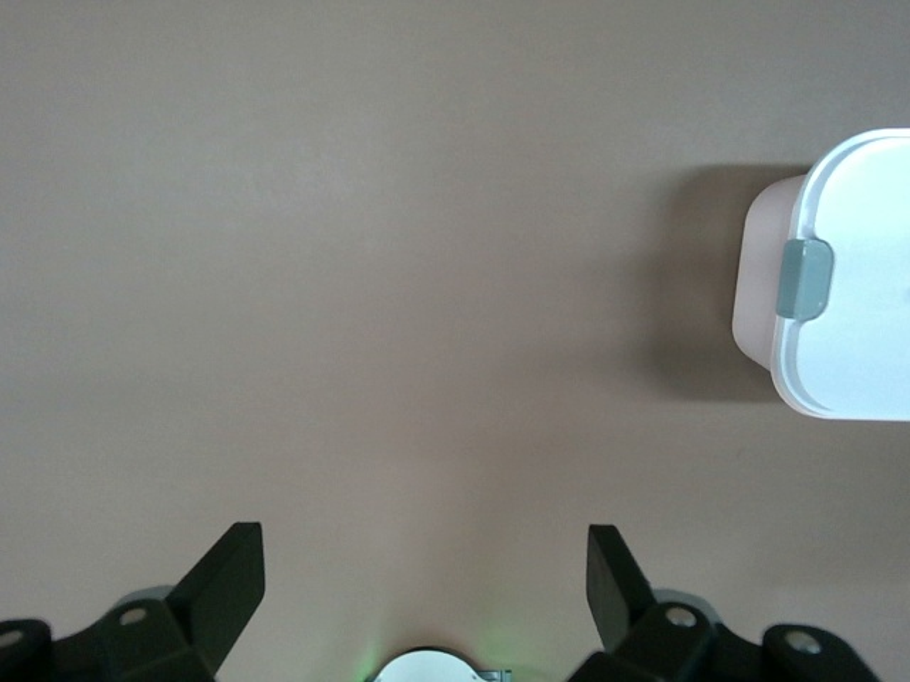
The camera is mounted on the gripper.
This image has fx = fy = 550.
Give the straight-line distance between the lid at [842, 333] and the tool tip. 17.6 inches
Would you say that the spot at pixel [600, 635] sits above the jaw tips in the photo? no
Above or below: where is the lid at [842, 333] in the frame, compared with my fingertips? above
